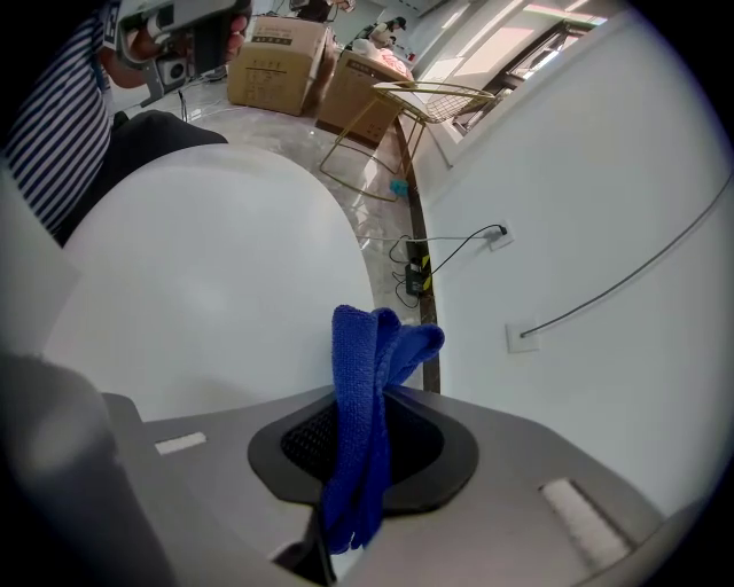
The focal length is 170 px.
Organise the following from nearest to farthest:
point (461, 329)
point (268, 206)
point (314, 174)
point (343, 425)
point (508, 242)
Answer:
point (343, 425) < point (268, 206) < point (508, 242) < point (461, 329) < point (314, 174)

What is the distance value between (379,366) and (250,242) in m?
0.14

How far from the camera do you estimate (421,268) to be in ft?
2.59

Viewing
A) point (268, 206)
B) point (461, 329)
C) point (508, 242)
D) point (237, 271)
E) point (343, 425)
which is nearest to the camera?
point (343, 425)

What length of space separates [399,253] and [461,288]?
0.34 metres

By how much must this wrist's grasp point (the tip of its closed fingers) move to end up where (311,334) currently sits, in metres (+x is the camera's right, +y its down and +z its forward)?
(-0.036, -0.023, 0.022)

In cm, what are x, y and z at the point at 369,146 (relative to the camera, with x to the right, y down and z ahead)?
(2.0, -109.5, 103.1)

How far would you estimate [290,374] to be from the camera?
4.44 inches

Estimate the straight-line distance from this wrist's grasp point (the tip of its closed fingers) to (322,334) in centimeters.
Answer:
4.4

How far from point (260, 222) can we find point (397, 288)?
646mm

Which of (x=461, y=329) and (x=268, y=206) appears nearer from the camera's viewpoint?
(x=268, y=206)

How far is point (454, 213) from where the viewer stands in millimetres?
685

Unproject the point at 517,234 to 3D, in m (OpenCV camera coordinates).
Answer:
(0.479, -0.196, 0.430)

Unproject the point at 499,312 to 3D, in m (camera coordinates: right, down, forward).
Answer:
(0.415, 0.051, 0.465)

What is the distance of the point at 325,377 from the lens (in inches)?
4.78

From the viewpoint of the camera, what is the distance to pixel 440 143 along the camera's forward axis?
2.639 ft

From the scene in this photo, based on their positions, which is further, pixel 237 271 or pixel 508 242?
pixel 508 242

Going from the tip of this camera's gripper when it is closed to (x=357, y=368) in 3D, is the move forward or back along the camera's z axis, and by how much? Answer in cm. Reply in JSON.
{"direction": "back", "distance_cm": 2.4}

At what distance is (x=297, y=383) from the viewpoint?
112 mm

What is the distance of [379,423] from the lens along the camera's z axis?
8.4 centimetres

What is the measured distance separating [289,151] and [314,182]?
34.82 inches

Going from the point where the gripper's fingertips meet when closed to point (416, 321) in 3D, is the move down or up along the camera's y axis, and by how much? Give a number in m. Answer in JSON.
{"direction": "down", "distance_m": 0.059}

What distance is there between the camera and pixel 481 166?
56.6 cm

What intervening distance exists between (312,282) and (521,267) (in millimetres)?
588

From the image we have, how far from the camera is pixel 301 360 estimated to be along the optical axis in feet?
0.39

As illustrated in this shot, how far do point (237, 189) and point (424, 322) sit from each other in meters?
0.73

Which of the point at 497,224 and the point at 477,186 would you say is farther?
the point at 477,186
